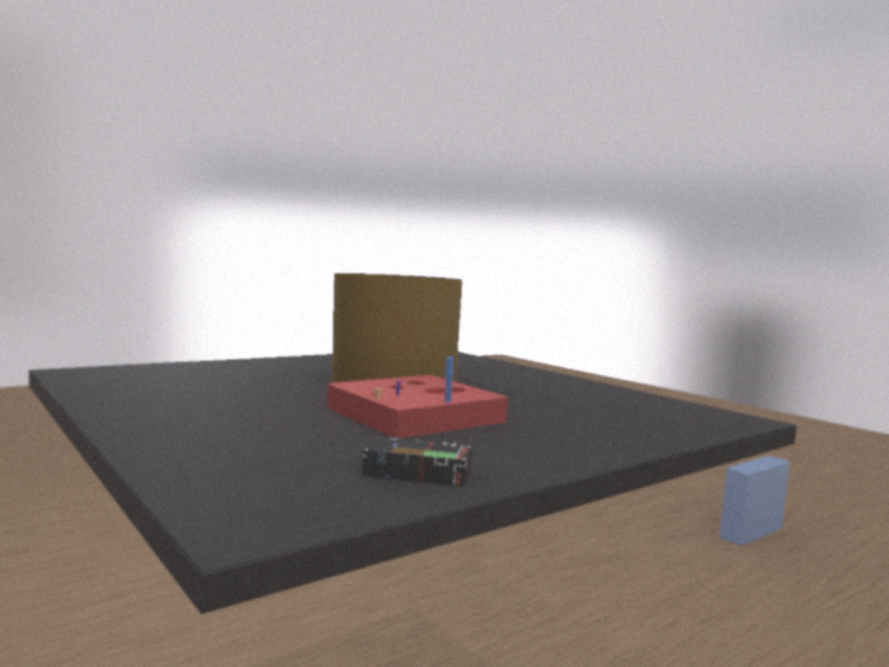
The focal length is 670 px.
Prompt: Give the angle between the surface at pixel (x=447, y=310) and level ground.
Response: Around 89 degrees

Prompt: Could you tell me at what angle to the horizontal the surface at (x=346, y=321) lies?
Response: Around 89 degrees

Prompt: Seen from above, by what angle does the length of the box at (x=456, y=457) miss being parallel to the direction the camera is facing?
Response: Around 80 degrees

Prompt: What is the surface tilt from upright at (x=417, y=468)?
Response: Around 0 degrees

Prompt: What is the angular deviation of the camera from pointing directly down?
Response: Around 84 degrees

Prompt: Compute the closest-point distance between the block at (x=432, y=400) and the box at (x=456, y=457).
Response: Around 8.6 cm

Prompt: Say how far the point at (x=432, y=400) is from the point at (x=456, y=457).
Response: Around 21.1 cm

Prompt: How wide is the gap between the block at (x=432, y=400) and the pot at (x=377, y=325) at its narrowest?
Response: Around 2.1 cm

